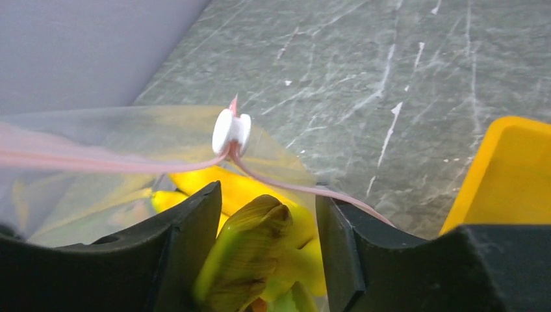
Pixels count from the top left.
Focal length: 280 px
Operator: Has the point at <186, 273> got more than 6 inches of space between it and the camera?
Robot: Nope.
Operator: What depth would a depth sensor at the camera report for the point at <442, 182>?
Robot: Approximately 12.2 inches.
Operator: Depth of the point at <380, 101> from the viewer?
Robot: Approximately 15.3 inches.
Operator: How far is the point at <179, 74> from me, looking through this camera?
Robot: Approximately 22.7 inches.
Operator: Depth of the point at <121, 62> minus depth of the point at <435, 152>?
Robot: Approximately 9.4 inches.
Operator: Check whether the distance from the camera to the point at <494, 110> exceeds 7 inches.
Robot: Yep.
